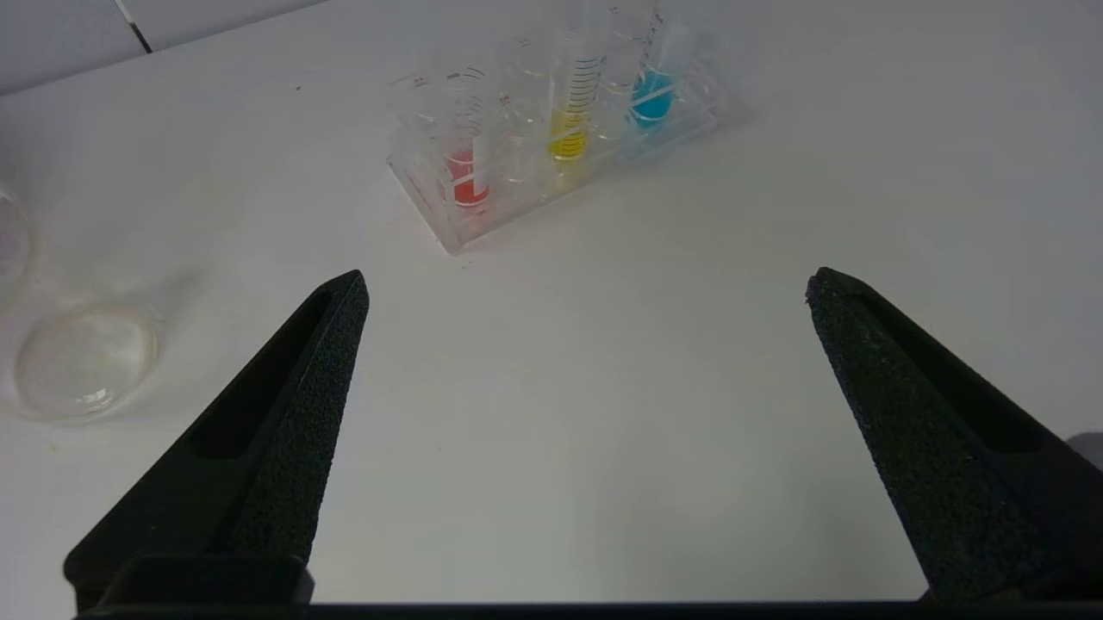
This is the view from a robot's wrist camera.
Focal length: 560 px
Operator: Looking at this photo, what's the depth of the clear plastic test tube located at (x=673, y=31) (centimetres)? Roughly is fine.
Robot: 34 centimeters
